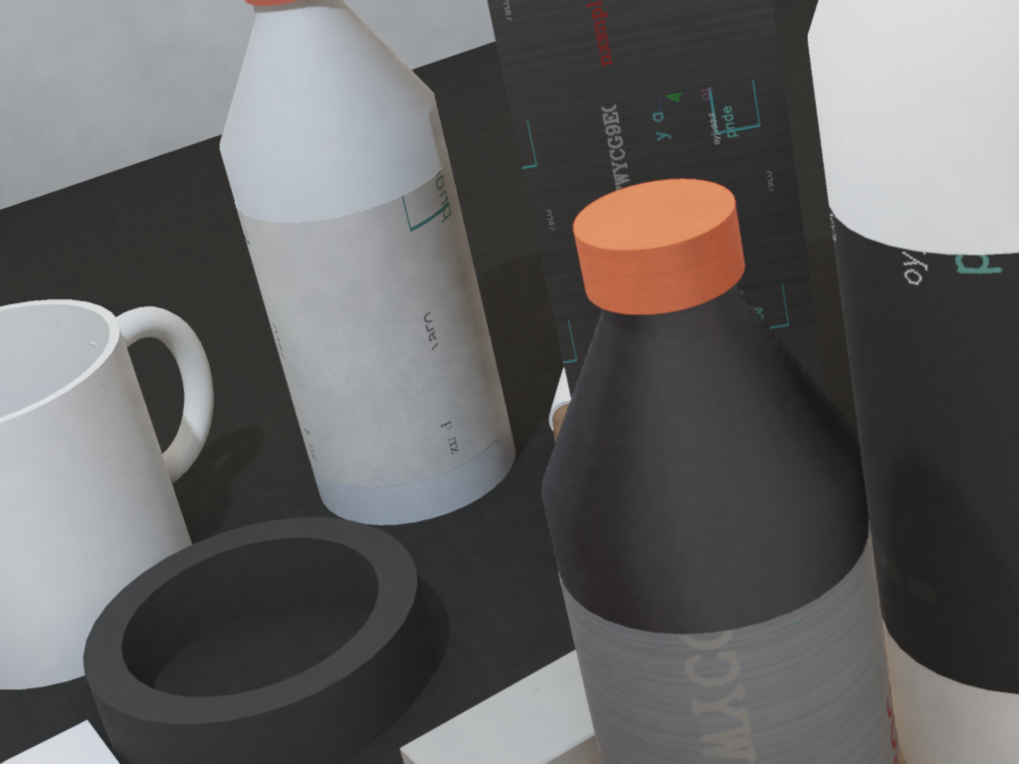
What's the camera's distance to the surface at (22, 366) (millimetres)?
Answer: 618 mm
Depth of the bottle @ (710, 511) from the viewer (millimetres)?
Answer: 345 mm
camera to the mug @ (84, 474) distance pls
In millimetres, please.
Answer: 555 mm
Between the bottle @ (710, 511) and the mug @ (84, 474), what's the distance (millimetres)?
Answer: 265 mm
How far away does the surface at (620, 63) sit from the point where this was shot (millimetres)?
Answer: 487 mm
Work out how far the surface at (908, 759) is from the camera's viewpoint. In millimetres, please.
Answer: 467 mm
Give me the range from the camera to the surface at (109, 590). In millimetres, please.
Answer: 571 mm
